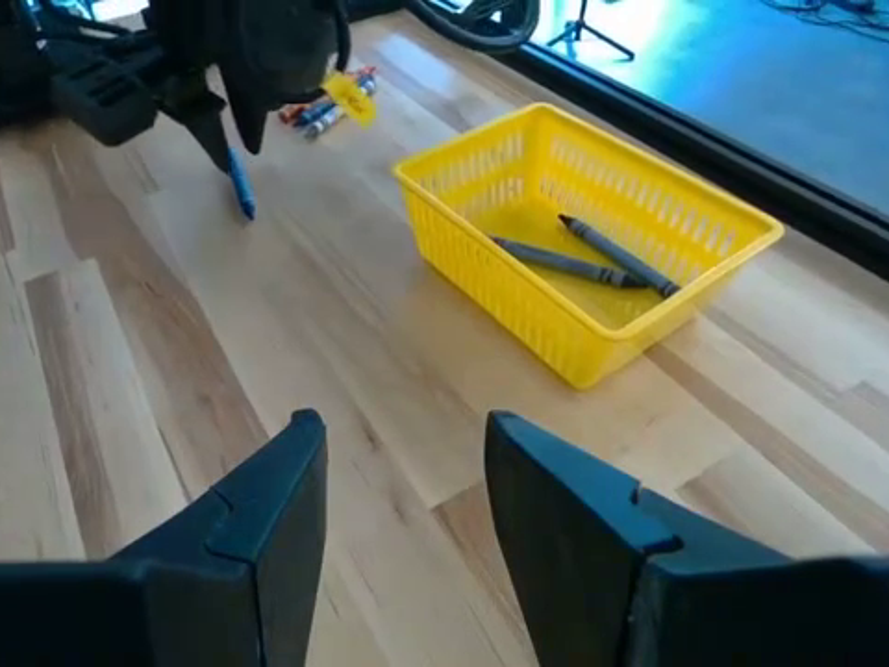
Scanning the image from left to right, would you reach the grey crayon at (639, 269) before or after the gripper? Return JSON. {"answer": "after"}
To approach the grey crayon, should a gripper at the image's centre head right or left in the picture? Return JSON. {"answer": "right"}
